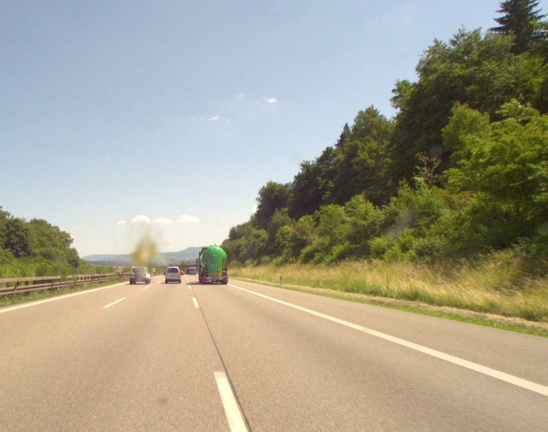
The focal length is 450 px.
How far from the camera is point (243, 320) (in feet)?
42.2

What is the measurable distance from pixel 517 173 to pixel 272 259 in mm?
50185

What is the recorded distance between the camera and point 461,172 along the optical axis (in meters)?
27.1

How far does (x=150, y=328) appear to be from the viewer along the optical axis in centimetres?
1071

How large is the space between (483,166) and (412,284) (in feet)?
28.3

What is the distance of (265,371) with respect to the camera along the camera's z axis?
6.42m

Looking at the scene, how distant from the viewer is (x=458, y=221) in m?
27.1

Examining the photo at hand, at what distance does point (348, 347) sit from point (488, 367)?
2215 millimetres

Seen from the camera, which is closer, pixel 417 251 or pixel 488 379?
pixel 488 379

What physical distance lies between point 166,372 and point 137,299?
1556cm

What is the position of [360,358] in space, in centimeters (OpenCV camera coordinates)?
(131, 229, 764)

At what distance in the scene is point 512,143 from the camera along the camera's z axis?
24.2 metres

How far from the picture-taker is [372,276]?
26.4m

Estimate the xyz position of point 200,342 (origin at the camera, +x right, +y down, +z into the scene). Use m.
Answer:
(-1.51, 2.50, 8.84)

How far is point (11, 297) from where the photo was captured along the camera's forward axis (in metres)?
18.2

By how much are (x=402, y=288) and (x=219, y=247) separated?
2387cm

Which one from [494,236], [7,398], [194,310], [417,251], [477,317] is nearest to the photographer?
[7,398]

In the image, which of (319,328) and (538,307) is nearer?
(319,328)

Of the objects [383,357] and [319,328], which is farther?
[319,328]

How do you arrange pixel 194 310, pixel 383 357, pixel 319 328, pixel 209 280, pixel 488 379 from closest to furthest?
pixel 488 379, pixel 383 357, pixel 319 328, pixel 194 310, pixel 209 280

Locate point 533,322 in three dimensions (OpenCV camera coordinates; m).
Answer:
(5.95, 2.62, 12.46)

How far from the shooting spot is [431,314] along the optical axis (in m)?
15.2

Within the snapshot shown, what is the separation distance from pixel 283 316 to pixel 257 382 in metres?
8.19
